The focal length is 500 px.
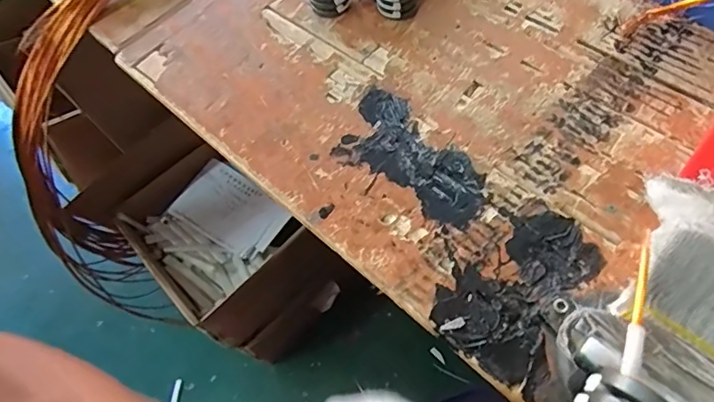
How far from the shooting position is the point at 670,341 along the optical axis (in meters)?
0.259

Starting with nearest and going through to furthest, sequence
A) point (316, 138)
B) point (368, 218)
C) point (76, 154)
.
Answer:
point (368, 218)
point (316, 138)
point (76, 154)

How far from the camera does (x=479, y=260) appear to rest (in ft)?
1.387

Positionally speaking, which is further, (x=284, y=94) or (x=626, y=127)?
(x=284, y=94)

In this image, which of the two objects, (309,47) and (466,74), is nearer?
(466,74)

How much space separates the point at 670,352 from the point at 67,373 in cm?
32.4

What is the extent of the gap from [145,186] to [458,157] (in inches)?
31.11

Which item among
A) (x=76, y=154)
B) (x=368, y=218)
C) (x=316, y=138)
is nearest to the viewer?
(x=368, y=218)

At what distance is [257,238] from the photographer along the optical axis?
3.376 ft

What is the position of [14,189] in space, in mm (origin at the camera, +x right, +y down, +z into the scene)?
(-1047, -37, 1633)

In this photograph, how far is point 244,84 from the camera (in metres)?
0.567

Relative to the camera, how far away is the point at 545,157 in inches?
18.10

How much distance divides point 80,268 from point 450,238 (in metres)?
0.827

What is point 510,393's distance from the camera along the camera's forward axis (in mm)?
373

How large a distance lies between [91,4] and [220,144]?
11.65 inches

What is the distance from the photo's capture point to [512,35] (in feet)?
1.782

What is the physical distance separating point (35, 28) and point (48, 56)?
3.9cm

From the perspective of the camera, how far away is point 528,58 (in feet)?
1.725

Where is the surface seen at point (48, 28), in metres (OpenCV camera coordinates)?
(-0.391, -0.220, 0.665)

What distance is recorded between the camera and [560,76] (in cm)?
50.5

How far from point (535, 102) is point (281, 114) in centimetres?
26.3

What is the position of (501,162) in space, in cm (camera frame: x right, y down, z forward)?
(13.7, -3.7, 46.5)

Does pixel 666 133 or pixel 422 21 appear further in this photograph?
pixel 422 21
